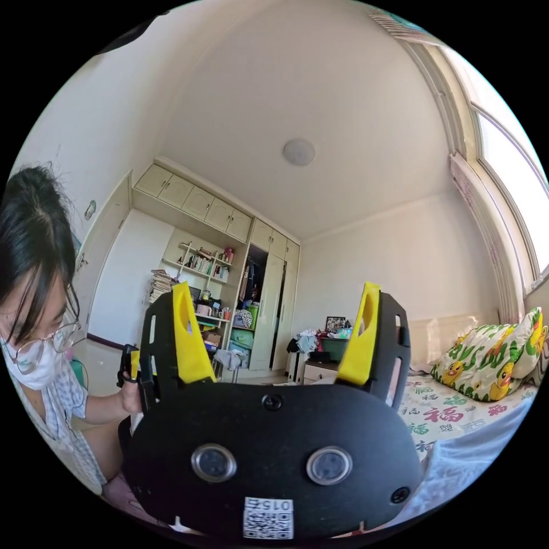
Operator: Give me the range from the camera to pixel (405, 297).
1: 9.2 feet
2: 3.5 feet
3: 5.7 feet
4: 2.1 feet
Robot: 3: 5.7 feet
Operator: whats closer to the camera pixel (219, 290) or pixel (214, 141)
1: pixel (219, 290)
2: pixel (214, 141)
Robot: 2: pixel (214, 141)
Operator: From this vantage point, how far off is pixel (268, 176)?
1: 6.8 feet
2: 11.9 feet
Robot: 1: 6.8 feet
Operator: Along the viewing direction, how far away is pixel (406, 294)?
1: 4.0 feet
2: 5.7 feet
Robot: 2: 5.7 feet
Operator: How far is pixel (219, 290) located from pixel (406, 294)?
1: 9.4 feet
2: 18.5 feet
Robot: 1: 9.4 feet
